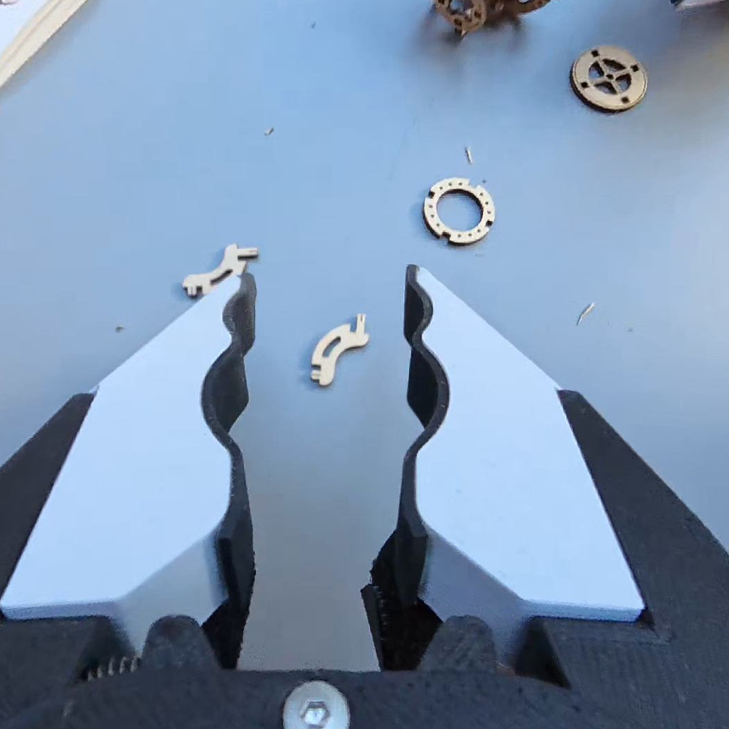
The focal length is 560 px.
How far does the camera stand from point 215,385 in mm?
96

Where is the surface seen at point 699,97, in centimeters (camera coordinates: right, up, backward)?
(13.3, 10.8, -22.7)

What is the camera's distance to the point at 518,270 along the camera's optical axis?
0.203 meters

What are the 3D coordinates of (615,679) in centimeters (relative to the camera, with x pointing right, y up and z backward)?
(2.5, -3.1, -6.0)

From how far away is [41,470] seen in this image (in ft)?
0.256

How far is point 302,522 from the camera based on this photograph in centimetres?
17.6

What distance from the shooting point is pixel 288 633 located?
16.9 cm

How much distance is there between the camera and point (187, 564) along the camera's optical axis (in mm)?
69

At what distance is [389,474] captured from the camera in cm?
18.2

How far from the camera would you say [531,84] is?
0.221 metres

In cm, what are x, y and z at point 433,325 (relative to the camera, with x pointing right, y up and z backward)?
(1.3, 0.8, -11.0)

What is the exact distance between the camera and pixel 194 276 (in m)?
0.186
